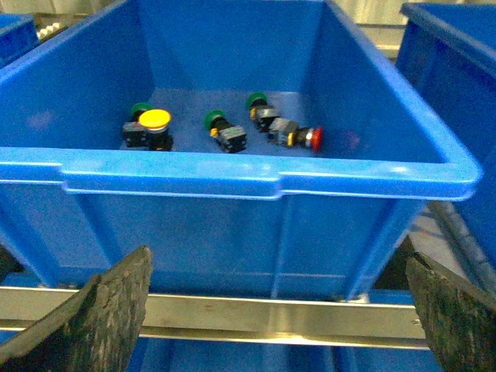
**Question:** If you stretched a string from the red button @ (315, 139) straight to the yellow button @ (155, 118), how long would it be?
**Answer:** About 8.9 in apart.

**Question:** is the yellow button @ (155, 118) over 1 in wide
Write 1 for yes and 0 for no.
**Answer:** 1

